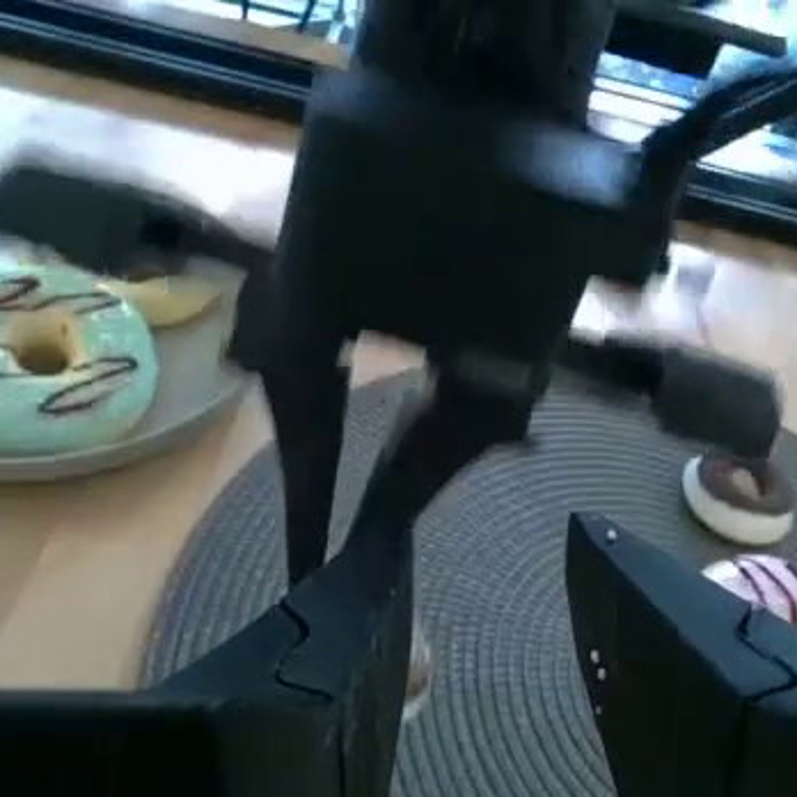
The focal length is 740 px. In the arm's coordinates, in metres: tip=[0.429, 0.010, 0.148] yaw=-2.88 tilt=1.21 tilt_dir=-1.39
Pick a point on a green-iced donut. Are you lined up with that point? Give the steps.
Green-iced donut: pixel (44, 365)
Where the gripper would land if lowered vertically: below the picture
Offset right in the picture ≈ -0.138 m
Offset up in the picture ≈ 0.159 m
Picture right, in the arm's axes = (cos(yaw), sin(yaw)) = (cos(-2.88), sin(-2.88)) = (-0.966, -0.259)
Picture up, in the arm's axes = (-sin(yaw), cos(yaw)) = (0.259, -0.966)
Move = offset right × picture right + offset up × picture up = -0.138 × (-0.966, -0.259) + 0.159 × (0.259, -0.966) = (0.174, -0.118) m
New position = tip + move = (0.429, 0.010) + (0.174, -0.118) = (0.603, -0.108) m
Distance to move = √(0.174² + (-0.118)²) = 0.210 m
Lined up (within 0.02 m)? 0.210 ≥ 0.02, so no
